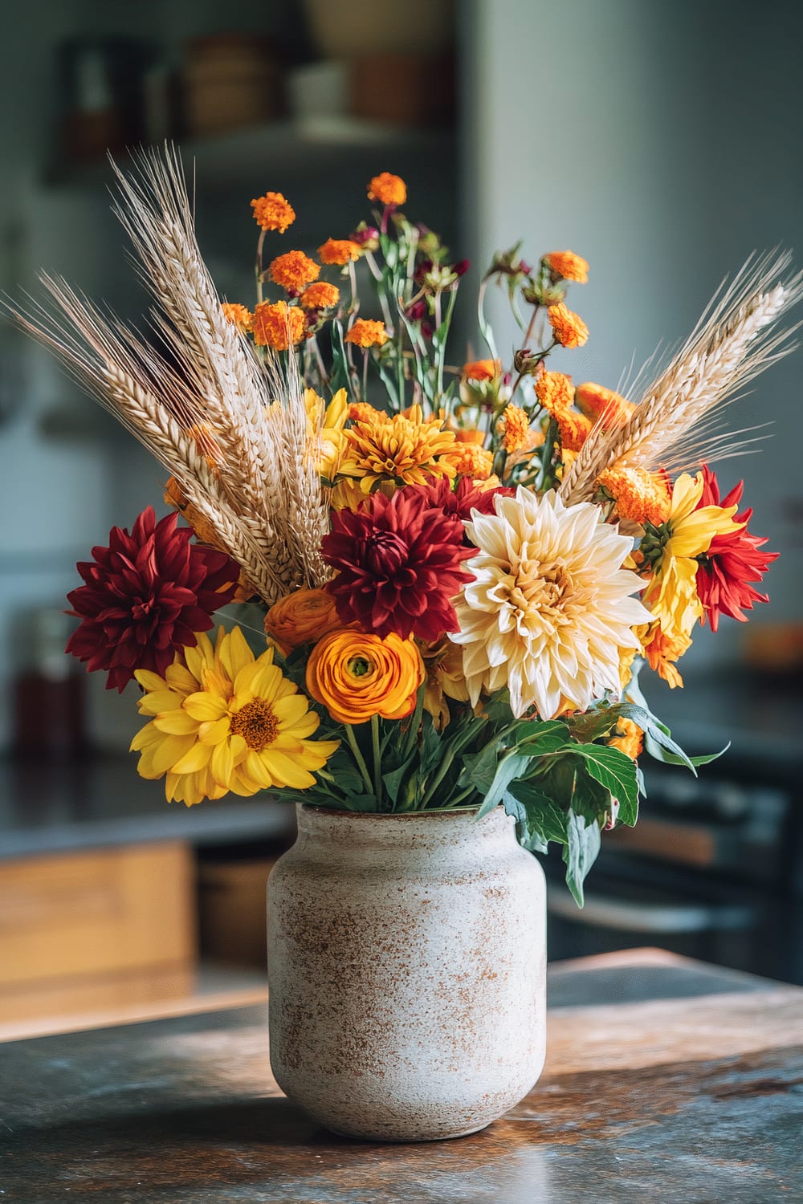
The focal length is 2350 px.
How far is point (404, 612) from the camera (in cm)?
133.0
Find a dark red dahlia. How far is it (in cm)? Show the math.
Location: (146, 597)
Endpoints: (83, 660), (199, 547)
Size in the image = √((199 - 83)² + (660 - 547)²) = 162 px
Real size ≈ 9.5 cm
Depth = focal length × real size / size in the image = 2350 × 9.5 / 162 = 137.8 cm
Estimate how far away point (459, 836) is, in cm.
144.6
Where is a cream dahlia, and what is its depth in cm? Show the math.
Location: (545, 604)
Endpoints: (545, 494), (545, 717)
Size in the image = 717 - 494 = 223 px
Real size ≈ 13.0 cm
Depth = focal length × real size / size in the image = 2350 × 13.0 / 223 = 137.0 cm
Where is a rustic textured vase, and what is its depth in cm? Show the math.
Location: (405, 972)
Endpoints: (403, 815), (408, 1140)
Size in the image = √((408 - 403)² + (1140 - 815)²) = 325 px
Real size ≈ 20.0 cm
Depth = focal length × real size / size in the image = 2350 × 20.0 / 325 = 144.6 cm
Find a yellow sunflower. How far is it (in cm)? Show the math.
Location: (226, 724)
Endpoints: (139, 705), (334, 748)
Size in the image = √((334 - 139)² + (748 - 705)²) = 200 px
Real size ≈ 11.7 cm
Depth = focal length × real size / size in the image = 2350 × 11.7 / 200 = 137.5 cm
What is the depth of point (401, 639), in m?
1.345
